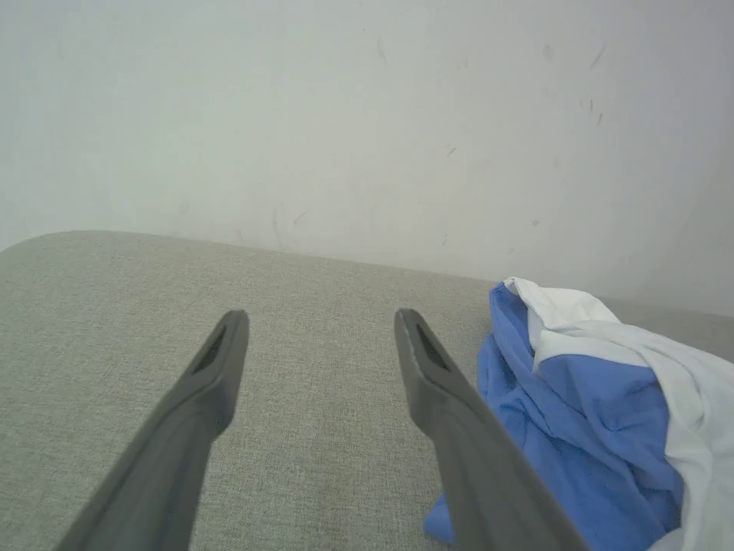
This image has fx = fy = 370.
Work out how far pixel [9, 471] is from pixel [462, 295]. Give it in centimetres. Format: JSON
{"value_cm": 39.2}
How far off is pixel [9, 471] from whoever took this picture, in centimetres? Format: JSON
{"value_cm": 17.1}
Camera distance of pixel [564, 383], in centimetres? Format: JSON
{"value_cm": 20.5}
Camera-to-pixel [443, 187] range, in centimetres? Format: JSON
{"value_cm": 56.7}
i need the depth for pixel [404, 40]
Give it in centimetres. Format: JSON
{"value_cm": 47.4}
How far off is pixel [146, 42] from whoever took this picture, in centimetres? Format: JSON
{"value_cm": 46.7}
